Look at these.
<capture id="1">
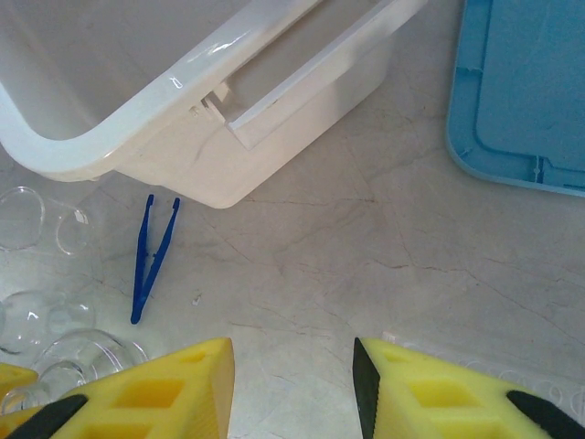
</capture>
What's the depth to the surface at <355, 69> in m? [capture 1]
0.227

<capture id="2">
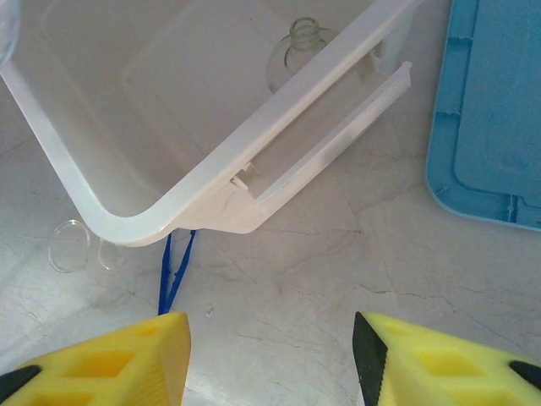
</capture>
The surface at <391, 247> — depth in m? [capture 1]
0.269

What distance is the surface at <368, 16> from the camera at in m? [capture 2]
0.149

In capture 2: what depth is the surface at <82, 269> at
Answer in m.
0.368

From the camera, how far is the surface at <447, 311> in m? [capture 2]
0.262

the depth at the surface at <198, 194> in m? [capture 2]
0.153

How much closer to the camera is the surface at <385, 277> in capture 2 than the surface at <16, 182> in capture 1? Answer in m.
0.063

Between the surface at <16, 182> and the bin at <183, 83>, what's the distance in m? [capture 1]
0.313

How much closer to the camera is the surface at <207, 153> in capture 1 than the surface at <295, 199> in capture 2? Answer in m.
0.128

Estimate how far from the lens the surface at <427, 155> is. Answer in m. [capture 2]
0.287

